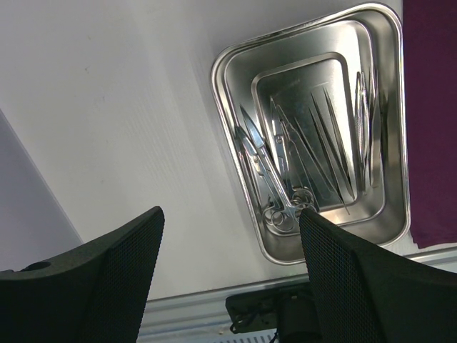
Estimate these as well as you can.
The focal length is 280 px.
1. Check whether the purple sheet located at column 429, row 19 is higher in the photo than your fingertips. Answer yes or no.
yes
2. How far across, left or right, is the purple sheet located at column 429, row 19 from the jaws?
right by 17.4cm
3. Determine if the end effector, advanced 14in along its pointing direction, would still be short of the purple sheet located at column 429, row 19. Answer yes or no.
no
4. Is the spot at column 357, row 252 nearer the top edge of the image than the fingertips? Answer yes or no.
no
